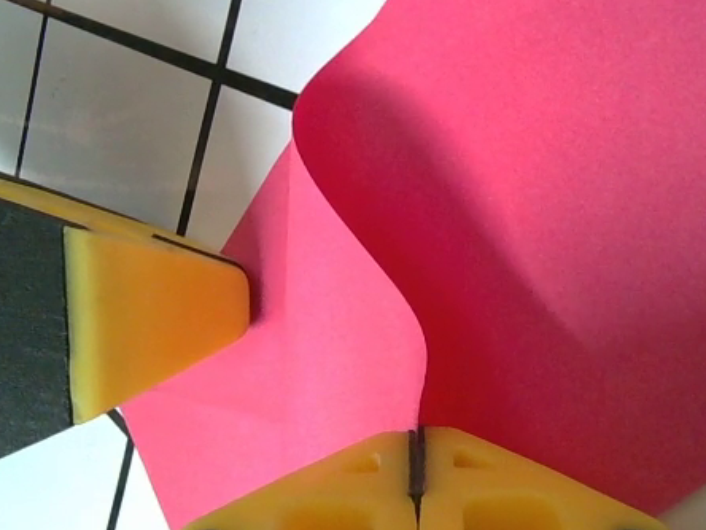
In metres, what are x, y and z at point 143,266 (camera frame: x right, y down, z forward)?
(-0.039, 0.000, 0.122)

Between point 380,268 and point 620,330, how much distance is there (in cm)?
4.5

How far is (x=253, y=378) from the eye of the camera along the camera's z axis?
0.472ft

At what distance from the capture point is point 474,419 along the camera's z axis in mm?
104

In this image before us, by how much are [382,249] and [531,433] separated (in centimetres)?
4.2

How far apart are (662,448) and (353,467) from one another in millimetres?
43

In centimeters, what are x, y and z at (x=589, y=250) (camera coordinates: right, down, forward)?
(3.5, -0.2, 9.1)

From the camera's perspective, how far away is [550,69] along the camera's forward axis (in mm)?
94

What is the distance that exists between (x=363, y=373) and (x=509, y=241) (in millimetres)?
39

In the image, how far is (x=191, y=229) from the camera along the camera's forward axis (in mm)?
160

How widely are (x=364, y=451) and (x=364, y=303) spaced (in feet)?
0.13

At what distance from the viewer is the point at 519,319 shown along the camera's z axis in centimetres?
9.9

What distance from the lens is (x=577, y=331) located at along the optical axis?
0.303 feet

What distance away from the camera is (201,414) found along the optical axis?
6.13 inches

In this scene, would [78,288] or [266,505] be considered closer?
[266,505]

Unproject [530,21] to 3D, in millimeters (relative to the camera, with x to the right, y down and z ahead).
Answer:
(28, -39, 97)

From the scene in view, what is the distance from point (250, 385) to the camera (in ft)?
0.47

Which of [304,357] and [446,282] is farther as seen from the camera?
[304,357]

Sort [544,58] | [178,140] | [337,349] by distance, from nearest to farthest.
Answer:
[544,58], [337,349], [178,140]

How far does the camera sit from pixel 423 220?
0.362ft

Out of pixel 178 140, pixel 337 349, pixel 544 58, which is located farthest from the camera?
pixel 178 140

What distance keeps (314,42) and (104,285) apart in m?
0.06

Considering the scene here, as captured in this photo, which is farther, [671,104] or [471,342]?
[471,342]
